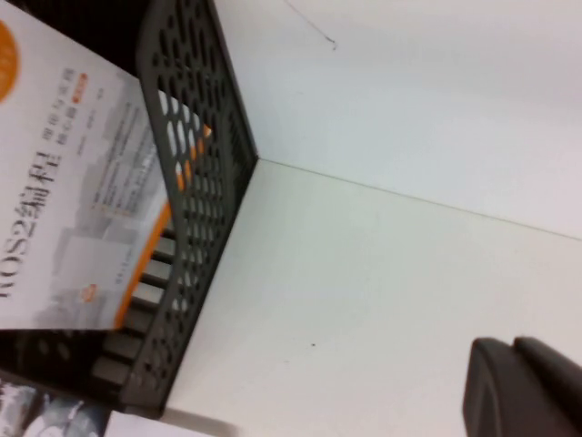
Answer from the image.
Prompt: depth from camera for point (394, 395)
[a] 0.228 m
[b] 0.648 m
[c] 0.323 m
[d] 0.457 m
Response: d

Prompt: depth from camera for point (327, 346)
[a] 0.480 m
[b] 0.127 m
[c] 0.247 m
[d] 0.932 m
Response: a

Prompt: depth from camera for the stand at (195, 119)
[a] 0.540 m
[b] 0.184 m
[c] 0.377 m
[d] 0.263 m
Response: c

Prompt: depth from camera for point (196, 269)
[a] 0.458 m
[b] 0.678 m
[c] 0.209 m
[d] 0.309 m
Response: a

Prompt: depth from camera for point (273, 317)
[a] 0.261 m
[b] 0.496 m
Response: b

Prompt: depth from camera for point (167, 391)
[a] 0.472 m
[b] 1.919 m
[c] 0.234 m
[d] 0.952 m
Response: a

